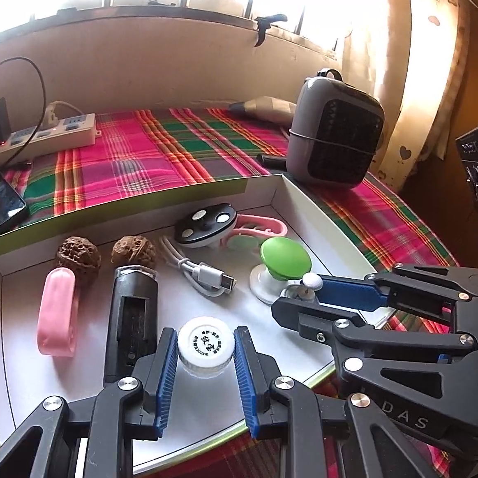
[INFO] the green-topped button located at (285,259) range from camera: 144 millimetres
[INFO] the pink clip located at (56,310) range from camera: 111 millimetres
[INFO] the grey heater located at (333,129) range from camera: 210 millimetres
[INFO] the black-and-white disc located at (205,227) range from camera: 168 millimetres
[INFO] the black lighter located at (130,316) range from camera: 118 millimetres
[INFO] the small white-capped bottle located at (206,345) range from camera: 112 millimetres
